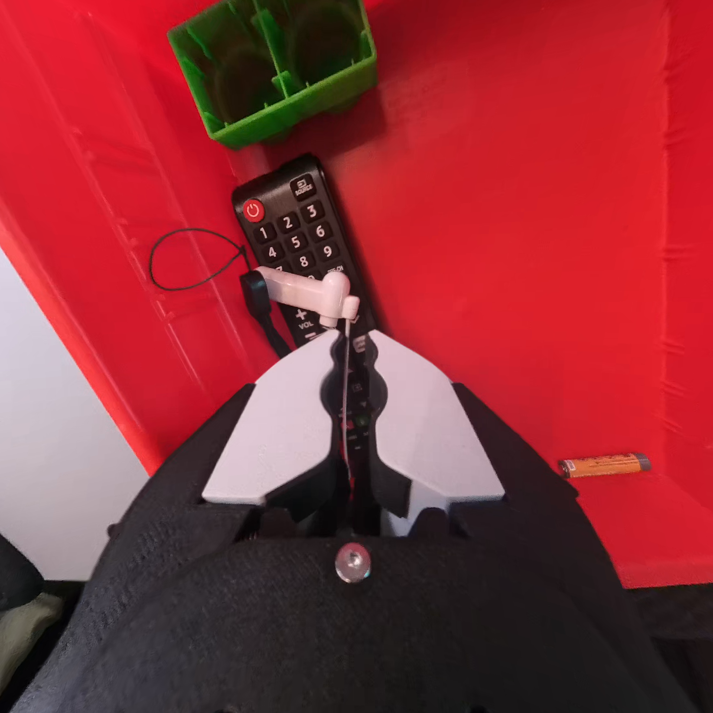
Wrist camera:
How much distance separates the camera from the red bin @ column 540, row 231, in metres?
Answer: approximately 0.141 metres
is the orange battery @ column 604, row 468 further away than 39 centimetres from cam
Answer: no
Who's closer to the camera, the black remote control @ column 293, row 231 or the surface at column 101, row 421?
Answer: the black remote control @ column 293, row 231
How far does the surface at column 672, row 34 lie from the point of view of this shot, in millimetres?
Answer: approximately 111 millimetres
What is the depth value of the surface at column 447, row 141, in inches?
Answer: approximately 5.2 inches
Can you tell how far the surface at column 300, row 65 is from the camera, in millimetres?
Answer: approximately 116 millimetres
